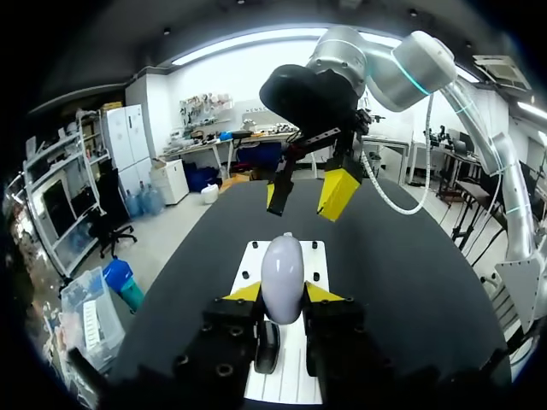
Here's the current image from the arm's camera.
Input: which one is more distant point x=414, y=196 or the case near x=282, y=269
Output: That would be point x=414, y=196.
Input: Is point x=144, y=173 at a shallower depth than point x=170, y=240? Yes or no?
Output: no
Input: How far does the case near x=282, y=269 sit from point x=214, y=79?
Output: They're about 3.65 metres apart.
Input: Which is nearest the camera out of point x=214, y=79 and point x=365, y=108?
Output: Going with point x=365, y=108.
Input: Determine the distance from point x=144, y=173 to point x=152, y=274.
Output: Straight line: 2.22 metres.
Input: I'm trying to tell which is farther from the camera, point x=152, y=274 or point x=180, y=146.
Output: Point x=180, y=146 is farther.
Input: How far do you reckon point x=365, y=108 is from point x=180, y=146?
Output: ~3.09 metres
